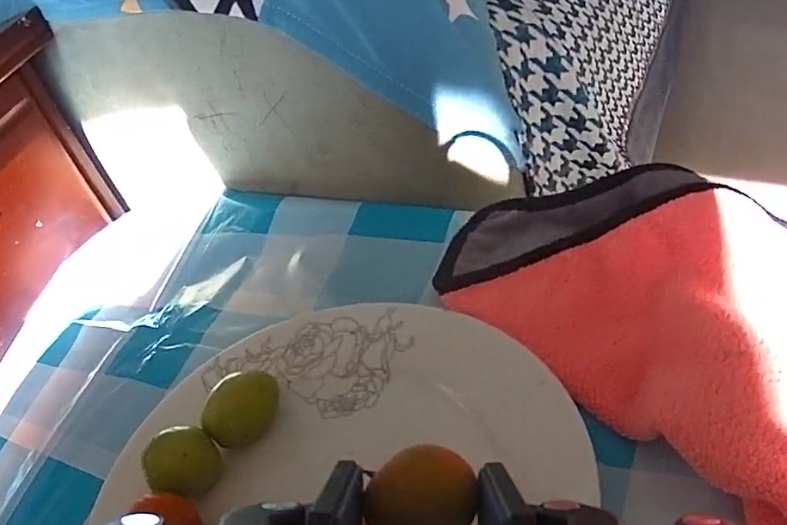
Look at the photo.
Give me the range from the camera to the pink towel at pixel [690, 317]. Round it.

8 inches

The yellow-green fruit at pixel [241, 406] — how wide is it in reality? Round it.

1 inch

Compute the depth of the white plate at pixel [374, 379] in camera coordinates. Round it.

11 inches

